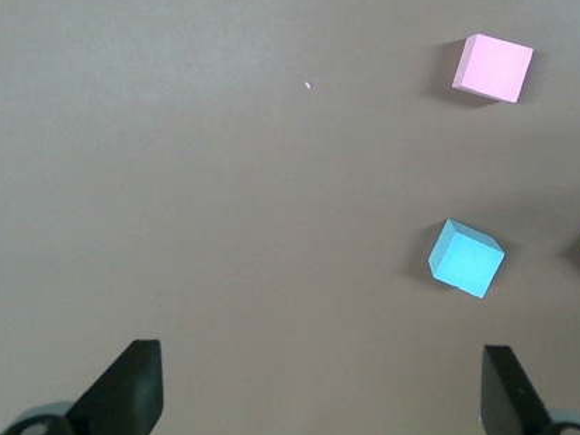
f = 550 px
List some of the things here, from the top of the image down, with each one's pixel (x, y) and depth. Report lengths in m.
- pink cube: [490, 68], 0.575 m
- blue cube: [466, 258], 0.613 m

